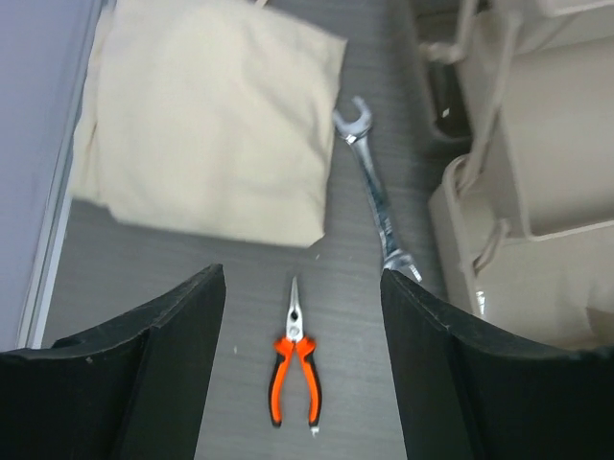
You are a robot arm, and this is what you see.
**How far forward must the end effector still travel before its fingertips come level with the pliers? Reply in plain English.**
Looking down the gripper's axis, the fingertips are behind the pliers by 8.3 centimetres.

**Find the left/right offset of the cream cloth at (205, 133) relative to the tips of the gripper. Reply in plain English.**
Seen from the wrist camera, the cream cloth is offset from the fingertips by 10.4 centimetres to the left.

**By how much should the gripper move forward to bring its tips level with the silver wrench? Reply in plain English.**
The remaining forward travel before the fingers are even with the silver wrench is 16.1 centimetres.

**Operator question: is the pliers on the right of the gripper? Yes or no?**
no

**Sideways adjustment for the silver wrench? Reply in plain English.**
The side-to-side move that centers the gripper on the silver wrench is 10.2 centimetres to the right.

